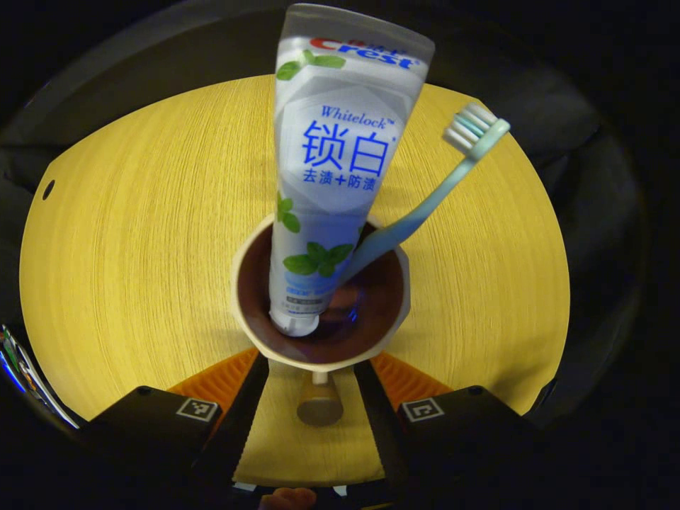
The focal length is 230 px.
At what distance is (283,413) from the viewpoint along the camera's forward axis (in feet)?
0.622

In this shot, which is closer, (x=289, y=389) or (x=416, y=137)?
(x=289, y=389)

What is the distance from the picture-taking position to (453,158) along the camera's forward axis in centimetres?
29.7

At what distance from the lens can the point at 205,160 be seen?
9.45 inches

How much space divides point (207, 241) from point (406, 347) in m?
0.260

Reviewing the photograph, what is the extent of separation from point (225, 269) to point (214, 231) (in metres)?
0.051

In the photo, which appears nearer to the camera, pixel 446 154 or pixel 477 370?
pixel 477 370

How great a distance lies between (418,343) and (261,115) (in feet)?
1.359

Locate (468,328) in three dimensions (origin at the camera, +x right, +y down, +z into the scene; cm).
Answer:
(16.7, 10.4, 24.3)

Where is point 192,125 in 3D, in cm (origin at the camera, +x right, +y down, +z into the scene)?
(-22.9, -24.4, 25.0)

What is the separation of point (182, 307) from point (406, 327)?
25.1cm

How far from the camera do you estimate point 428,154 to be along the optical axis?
0.290 meters

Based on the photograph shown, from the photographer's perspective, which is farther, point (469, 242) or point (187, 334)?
point (469, 242)

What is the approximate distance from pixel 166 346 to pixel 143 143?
0.372 metres

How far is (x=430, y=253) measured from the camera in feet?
0.830

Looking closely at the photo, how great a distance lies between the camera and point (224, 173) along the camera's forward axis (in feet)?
0.788

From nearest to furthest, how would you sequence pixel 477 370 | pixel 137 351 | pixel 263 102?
pixel 137 351, pixel 477 370, pixel 263 102

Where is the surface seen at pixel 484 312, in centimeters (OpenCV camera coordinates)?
(19.6, 8.5, 25.1)

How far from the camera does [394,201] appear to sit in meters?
0.261

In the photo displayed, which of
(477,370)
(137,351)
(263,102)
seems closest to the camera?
(137,351)

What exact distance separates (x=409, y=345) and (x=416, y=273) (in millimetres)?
93

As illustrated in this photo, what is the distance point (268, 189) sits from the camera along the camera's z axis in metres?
0.244

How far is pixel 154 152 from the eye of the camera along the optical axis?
9.03 inches
